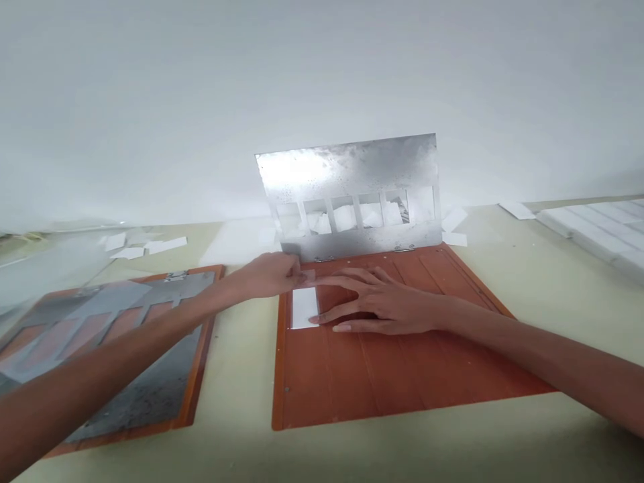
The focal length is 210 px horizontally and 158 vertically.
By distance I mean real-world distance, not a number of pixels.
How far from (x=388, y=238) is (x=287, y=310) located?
230 millimetres

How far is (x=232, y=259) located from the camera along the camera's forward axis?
16.50 inches

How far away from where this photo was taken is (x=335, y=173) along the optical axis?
13.19 inches

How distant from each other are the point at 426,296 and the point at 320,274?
0.555ft

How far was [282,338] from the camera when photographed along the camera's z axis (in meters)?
0.281

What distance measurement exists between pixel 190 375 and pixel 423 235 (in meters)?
0.420

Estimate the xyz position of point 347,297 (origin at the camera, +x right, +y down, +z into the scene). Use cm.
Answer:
(3.9, 11.1, 31.9)

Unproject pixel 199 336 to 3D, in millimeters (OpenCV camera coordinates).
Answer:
(-166, 172, 296)

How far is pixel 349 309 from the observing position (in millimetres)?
271

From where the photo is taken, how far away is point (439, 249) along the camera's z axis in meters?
0.376

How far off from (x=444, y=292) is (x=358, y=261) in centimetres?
14.4

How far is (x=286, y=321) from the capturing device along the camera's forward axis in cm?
29.8

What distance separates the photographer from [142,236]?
0.539m

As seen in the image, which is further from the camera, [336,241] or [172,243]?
[172,243]

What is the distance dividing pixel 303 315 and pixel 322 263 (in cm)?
11.7

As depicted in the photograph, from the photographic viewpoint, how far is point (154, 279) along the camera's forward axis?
0.394 m

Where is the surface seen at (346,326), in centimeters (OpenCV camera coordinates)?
(3.1, 13.7, 25.9)

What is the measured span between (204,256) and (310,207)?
0.252 metres

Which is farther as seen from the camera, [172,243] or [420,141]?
[172,243]

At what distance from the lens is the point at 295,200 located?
1.147ft
